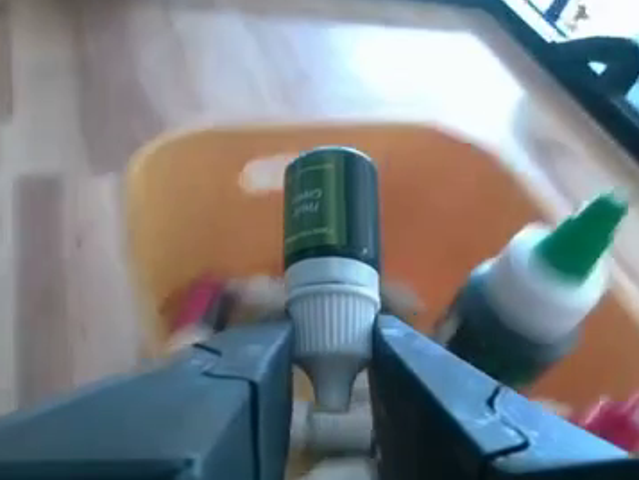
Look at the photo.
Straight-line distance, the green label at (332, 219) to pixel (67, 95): 24.3 cm.
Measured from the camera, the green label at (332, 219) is 11.0 cm away.
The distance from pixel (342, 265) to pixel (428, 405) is 3.7 cm.
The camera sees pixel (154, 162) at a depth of 18.3 cm.
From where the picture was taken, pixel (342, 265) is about 10.6 cm away.
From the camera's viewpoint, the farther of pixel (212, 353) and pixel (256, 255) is pixel (256, 255).
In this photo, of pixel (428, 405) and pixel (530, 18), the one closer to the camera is pixel (428, 405).
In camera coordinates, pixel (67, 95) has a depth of 29.8 cm.
